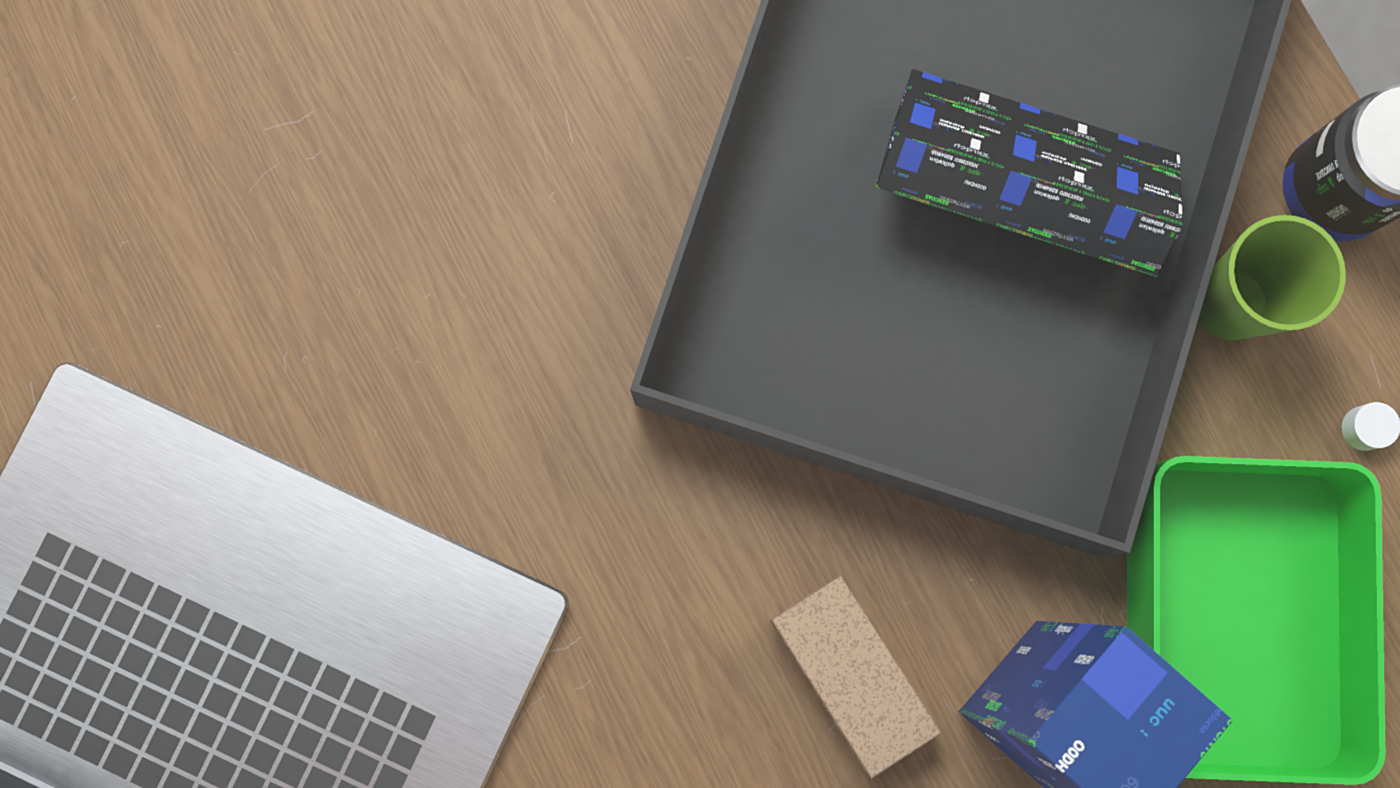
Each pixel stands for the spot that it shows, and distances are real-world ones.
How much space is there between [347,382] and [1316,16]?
1.076m

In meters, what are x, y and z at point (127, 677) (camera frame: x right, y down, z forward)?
(-0.344, 0.171, 0.956)

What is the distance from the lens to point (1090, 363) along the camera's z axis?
3.251 ft

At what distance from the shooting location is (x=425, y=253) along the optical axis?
39.47 inches

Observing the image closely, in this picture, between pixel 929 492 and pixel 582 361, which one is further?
pixel 582 361

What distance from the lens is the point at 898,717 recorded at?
36.62 inches

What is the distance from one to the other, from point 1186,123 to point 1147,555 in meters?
0.282

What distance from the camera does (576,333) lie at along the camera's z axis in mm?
996

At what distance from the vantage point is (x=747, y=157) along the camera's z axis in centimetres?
100.8

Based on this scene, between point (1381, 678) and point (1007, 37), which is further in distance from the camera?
point (1007, 37)

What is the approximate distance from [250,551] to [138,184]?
247 millimetres

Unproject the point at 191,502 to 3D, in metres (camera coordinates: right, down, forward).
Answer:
(-0.311, 0.066, 0.970)

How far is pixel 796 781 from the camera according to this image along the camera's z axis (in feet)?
3.152

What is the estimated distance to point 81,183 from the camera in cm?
100.8

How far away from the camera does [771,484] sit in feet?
3.228

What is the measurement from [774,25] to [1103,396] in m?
0.314
